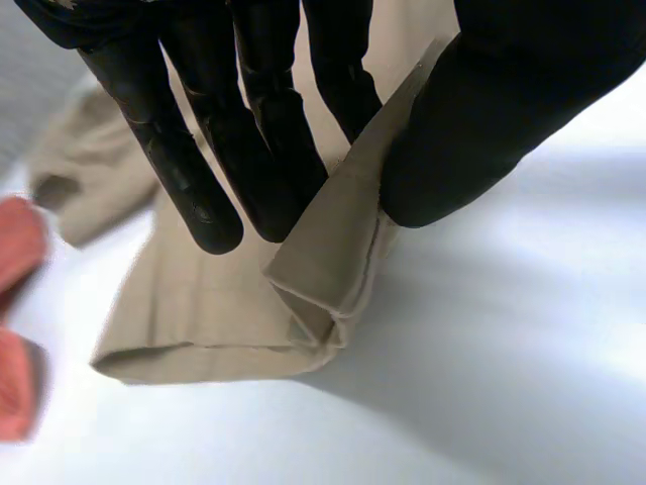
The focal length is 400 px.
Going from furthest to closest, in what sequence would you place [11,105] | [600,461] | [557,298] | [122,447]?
1. [11,105]
2. [122,447]
3. [557,298]
4. [600,461]

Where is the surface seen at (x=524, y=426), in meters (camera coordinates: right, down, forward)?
(0.077, 0.070, 0.151)

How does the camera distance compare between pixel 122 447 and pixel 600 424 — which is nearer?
pixel 600 424

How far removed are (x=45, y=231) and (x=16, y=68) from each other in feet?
1.31

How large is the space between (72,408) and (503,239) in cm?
30.0

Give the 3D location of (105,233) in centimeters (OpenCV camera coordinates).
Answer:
(-20.8, -1.1, 37.6)

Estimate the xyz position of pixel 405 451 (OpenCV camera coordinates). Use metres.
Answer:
(0.034, 0.086, 0.164)

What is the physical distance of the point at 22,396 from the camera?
289 millimetres

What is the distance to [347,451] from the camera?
0.574 feet

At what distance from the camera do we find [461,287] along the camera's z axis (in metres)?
0.19

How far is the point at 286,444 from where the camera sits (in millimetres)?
190

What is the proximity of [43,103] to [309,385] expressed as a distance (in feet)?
2.45

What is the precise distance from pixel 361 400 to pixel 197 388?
0.10 metres

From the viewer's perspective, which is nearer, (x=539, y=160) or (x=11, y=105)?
(x=539, y=160)

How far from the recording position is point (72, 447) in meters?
0.26

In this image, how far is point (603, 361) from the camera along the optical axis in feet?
0.51

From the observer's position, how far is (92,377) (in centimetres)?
28.1

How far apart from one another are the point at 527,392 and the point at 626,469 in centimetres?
3.6

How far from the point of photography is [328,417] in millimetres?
187

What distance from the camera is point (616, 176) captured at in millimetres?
186

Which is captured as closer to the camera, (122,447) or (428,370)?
(428,370)

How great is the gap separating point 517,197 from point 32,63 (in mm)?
796

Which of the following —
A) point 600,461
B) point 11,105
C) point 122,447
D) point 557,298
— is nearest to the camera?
point 600,461
